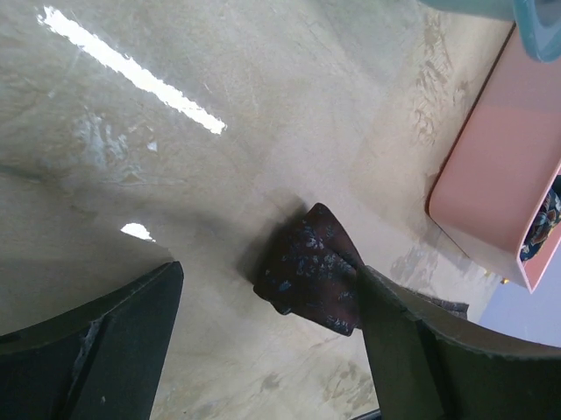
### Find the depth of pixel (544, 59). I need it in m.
around 0.151 m

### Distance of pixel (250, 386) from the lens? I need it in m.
around 0.228 m

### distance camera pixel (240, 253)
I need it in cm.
around 17.8 cm

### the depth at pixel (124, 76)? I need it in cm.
around 11.2 cm

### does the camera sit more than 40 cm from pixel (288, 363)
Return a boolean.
false

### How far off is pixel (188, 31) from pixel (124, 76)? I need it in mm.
around 28 mm

